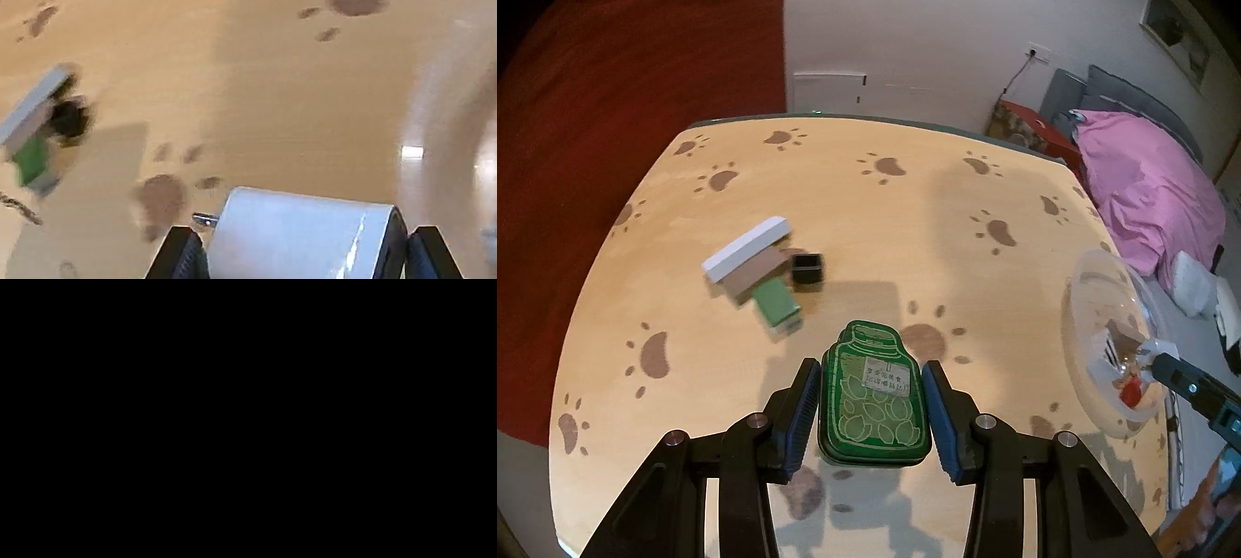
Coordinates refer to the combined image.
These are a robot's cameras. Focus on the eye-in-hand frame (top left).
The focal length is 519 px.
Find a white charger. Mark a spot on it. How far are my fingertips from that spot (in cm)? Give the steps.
Where the fingertips would meet: pixel (312, 249), depth ≈ 12.9 cm
White charger: pixel (306, 261), depth ≈ 10.9 cm
Ahead = object depth - fingertip depth = 10.9 - 12.9 = -2.0 cm
Right of the fingertips ≈ -0.2 cm
Down from the fingertips ≈ -0.3 cm
Total distance = √(ahead² + right² + down²) = √((-2.0)² + (-0.2)² + (-0.3)²) = 2.0 cm
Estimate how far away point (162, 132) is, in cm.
32.8
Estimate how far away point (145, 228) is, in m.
0.29
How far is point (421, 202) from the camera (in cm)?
22.5
